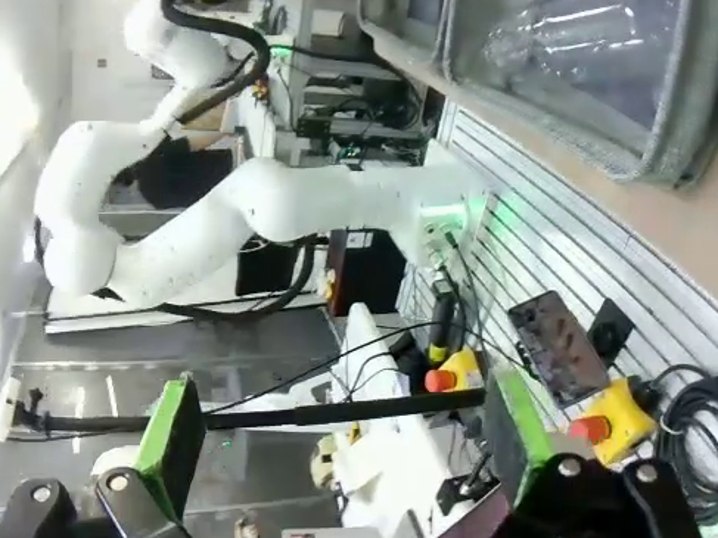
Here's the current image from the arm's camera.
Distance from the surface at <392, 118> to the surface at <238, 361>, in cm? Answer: About 236.9 cm.
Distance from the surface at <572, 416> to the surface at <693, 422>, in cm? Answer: About 17.3 cm.
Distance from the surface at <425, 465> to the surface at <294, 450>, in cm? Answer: About 235.0 cm.
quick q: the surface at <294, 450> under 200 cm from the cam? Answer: No.
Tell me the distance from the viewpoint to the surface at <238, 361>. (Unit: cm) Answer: About 397.5 cm.
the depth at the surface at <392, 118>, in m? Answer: About 2.400 m.
